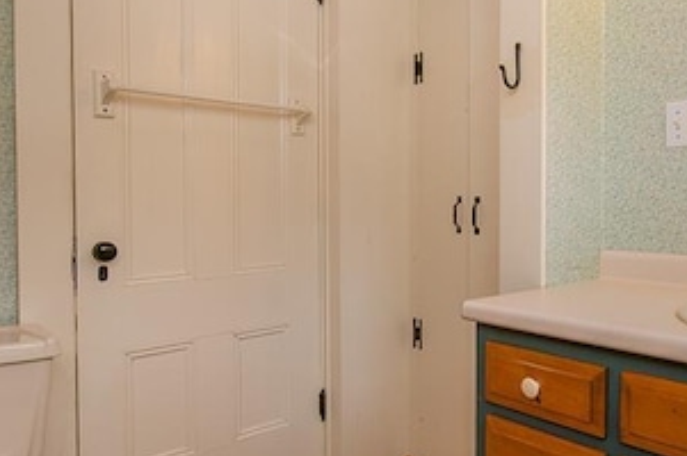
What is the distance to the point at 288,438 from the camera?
2.26 meters

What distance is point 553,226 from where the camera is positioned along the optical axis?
5.28ft

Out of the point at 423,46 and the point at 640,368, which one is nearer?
the point at 640,368

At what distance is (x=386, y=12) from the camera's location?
236 centimetres

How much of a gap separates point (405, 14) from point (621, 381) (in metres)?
1.74

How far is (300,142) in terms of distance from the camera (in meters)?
2.27

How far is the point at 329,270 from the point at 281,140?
0.48 m

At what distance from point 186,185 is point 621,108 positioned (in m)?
1.30

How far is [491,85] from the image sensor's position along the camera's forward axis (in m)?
2.07

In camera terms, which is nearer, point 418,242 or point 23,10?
point 23,10

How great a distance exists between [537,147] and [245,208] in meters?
1.00

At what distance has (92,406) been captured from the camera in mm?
1882

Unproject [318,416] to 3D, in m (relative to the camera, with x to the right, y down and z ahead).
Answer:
(-0.08, 0.69, 2.33)

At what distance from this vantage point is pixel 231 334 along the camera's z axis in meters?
2.13

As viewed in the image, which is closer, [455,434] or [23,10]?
[23,10]

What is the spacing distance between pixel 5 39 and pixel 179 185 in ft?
1.83

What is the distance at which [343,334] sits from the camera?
89.6 inches

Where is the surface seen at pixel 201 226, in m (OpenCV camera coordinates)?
(-0.43, 0.00, 2.06)

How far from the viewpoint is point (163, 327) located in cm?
200

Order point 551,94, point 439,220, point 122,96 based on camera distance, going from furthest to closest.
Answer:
point 439,220, point 122,96, point 551,94

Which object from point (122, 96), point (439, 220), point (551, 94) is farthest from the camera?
point (439, 220)

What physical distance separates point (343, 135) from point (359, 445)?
112 cm

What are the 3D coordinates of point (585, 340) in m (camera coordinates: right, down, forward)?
(0.45, 0.21, 1.11)
